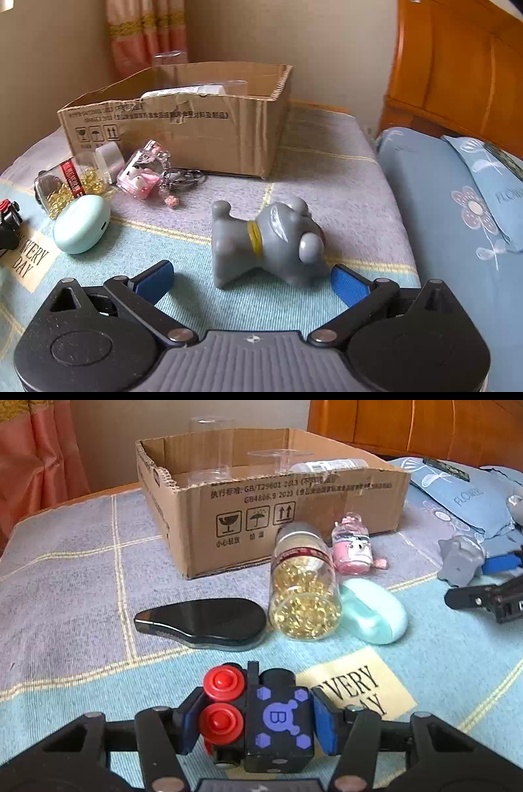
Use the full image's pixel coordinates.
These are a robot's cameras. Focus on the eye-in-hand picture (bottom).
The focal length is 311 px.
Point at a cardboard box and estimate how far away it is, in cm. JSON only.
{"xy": [263, 504], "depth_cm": 22.3}
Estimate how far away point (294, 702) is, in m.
0.130
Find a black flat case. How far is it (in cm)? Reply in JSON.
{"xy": [205, 623], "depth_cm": 19.3}
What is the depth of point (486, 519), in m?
0.624
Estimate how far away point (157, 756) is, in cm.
7.0
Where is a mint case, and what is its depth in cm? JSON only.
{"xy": [373, 612], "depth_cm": 19.5}
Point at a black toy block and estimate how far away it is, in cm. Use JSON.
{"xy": [278, 724], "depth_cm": 12.3}
